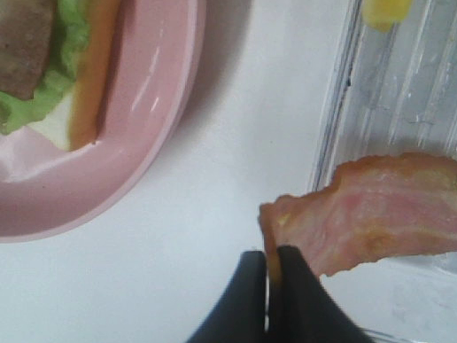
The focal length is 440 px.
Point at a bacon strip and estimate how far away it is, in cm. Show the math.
Location: (384, 206)
Opposite edges: (358, 160), (377, 259)
Size in pixels = √((377 - 358)² + (259 - 160)²) = 101 px
True size ≈ 3.7 cm
Depth = focal length · true size / size in pixels = 440 · 3.7 / 101 = 16.1 cm
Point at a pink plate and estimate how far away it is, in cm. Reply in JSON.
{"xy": [41, 190], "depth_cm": 19.9}
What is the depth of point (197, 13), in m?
0.138
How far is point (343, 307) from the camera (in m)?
0.201
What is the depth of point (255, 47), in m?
0.172
